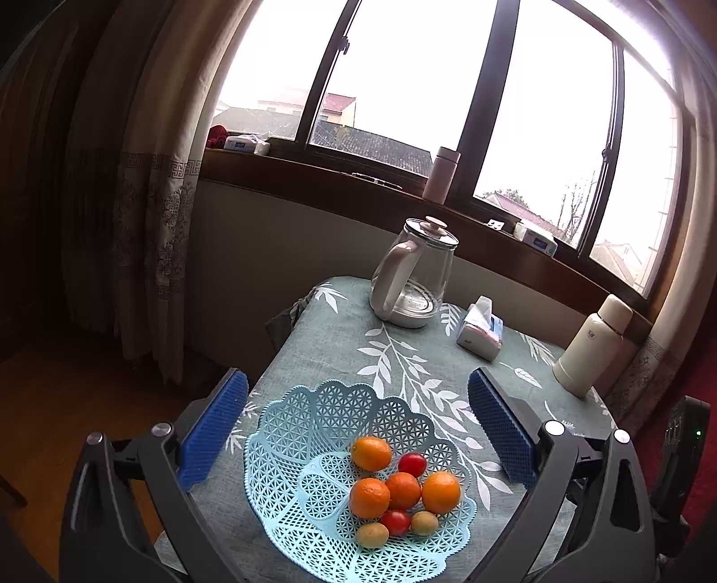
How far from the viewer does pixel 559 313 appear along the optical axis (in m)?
0.738

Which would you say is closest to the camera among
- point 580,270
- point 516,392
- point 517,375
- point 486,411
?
point 486,411

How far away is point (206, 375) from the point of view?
1.063m

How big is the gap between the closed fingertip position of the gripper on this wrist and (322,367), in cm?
24.4

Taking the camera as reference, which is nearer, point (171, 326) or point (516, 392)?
point (516, 392)

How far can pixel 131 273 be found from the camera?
2.513 feet

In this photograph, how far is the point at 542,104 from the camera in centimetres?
62.7

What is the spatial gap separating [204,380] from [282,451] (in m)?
1.042

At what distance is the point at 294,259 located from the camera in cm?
82.4

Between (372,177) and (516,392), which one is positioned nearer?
(516,392)

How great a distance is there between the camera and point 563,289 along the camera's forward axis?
70.7 cm

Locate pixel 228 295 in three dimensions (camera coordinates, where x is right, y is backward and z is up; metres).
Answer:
(-0.458, -0.918, -0.004)

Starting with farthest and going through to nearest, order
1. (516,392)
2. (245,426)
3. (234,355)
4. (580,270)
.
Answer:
(234,355), (580,270), (516,392), (245,426)

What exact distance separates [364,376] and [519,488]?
0.282 m

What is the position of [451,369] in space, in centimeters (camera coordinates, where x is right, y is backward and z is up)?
(16.6, -44.4, -12.9)

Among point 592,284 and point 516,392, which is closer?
point 516,392

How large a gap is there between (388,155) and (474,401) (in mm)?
868

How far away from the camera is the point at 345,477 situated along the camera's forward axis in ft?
0.756

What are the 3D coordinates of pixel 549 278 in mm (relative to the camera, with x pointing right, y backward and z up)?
(602, -706, 48)

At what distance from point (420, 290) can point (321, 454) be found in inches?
15.10

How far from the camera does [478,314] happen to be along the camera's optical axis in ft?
1.865

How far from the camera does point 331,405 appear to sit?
0.276 m

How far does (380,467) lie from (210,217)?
2.911 feet

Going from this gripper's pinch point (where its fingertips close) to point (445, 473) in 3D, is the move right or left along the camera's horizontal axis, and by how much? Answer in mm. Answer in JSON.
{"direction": "right", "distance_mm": 86}

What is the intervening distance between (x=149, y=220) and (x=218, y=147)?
1.085 ft

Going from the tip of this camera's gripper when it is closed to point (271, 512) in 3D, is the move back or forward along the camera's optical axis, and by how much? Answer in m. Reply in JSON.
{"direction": "forward", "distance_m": 0.021}

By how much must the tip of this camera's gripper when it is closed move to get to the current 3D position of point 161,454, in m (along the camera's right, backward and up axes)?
(-0.054, 0.077, -0.010)
